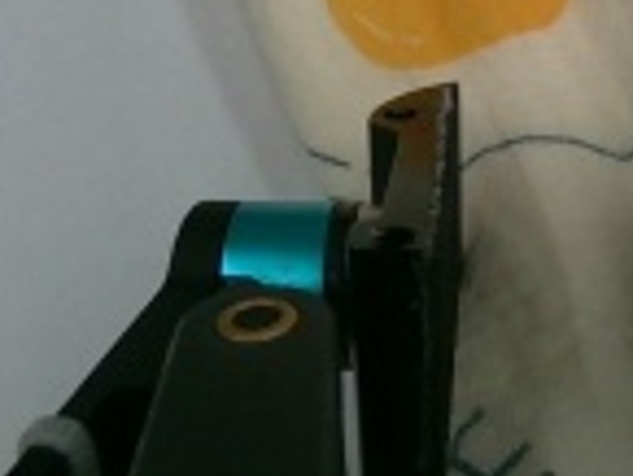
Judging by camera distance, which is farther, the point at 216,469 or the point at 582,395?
the point at 582,395

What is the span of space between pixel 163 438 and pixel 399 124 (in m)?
0.04

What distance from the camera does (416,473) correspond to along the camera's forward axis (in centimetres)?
7.6

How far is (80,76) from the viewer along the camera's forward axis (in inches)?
5.68

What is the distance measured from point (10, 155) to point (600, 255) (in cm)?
8.8

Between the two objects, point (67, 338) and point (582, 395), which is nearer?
point (582, 395)

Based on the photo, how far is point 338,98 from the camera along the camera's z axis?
0.375 feet

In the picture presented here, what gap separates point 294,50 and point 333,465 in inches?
3.22

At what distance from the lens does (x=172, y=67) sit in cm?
14.0

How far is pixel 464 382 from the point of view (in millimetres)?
91

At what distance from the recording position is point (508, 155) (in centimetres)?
9.8

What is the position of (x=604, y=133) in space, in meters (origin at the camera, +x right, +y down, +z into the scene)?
(0.030, -0.011, 0.097)

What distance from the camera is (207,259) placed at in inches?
3.20

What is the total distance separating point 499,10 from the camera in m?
0.11

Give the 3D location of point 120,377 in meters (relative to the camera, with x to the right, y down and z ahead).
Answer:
(-0.014, 0.010, 0.074)

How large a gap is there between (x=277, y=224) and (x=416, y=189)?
1.3 cm

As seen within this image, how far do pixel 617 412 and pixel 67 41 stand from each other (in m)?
0.10

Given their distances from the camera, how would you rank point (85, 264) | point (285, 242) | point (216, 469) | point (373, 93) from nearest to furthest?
point (216, 469) < point (285, 242) < point (373, 93) < point (85, 264)

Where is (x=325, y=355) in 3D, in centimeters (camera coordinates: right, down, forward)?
(0.1, 0.8, 6.4)

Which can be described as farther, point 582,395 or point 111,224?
point 111,224

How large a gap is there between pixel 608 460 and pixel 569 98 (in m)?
0.04

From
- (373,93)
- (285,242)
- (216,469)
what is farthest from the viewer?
(373,93)

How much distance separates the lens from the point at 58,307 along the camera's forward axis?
13.0cm
